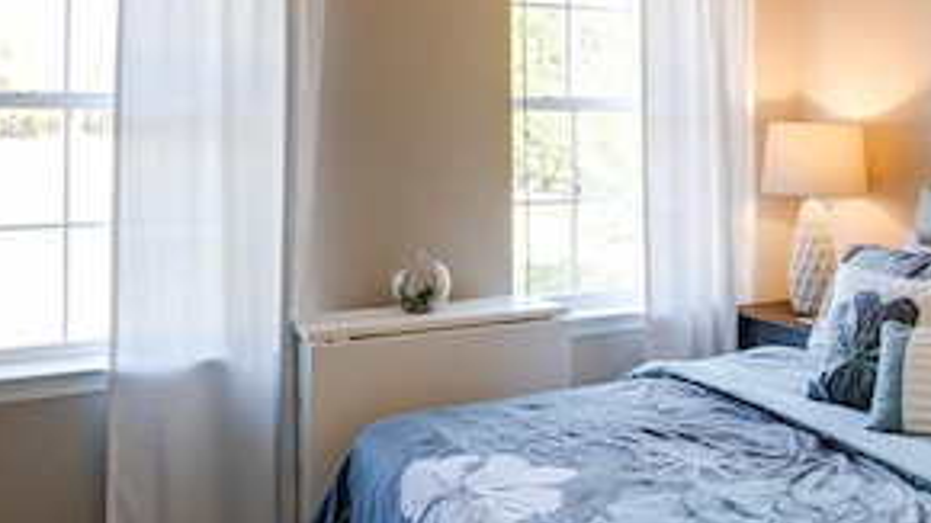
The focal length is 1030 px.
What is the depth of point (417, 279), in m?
3.393
